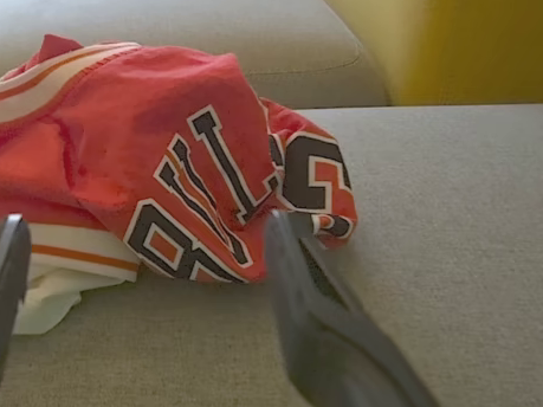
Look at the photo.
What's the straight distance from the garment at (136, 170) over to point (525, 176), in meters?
approx 0.234 meters
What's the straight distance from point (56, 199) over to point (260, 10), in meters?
approx 0.569 meters
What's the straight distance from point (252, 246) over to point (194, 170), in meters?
approx 0.042 meters
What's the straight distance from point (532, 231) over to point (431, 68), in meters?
approx 0.329 meters
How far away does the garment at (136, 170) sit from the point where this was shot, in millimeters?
Somewhere near 224 millimeters.
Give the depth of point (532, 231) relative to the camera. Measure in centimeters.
Approximately 31.8 centimeters.
